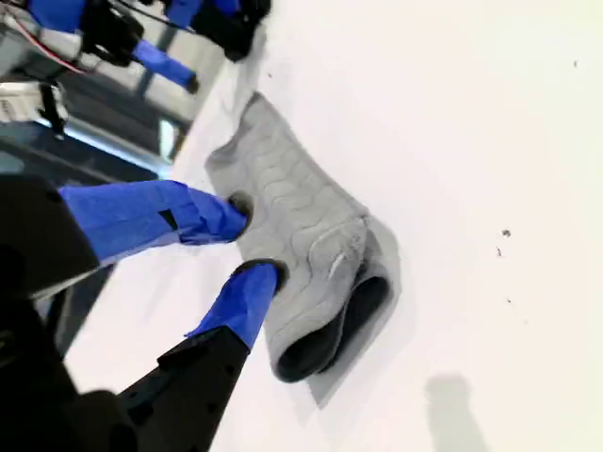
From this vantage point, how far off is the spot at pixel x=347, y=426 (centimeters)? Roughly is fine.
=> 21 centimeters.
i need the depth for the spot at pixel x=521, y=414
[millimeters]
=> 154 millimeters.
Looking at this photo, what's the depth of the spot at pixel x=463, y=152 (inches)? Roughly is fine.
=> 9 inches.
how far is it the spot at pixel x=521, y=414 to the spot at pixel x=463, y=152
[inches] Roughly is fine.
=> 5 inches.
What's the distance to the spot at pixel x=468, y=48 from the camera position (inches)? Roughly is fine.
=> 10 inches.
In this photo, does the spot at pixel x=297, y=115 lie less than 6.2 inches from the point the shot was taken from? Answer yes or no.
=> No.
